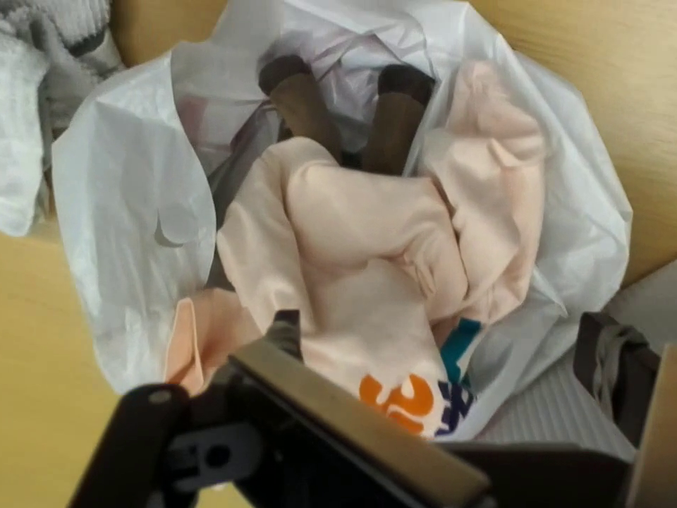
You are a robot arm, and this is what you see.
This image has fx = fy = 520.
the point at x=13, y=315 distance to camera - 45.5 centimetres.
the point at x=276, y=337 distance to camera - 13.4 centimetres.
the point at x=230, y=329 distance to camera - 29.7 centimetres.
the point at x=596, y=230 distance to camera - 27.8 centimetres.
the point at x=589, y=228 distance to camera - 28.0 centimetres.
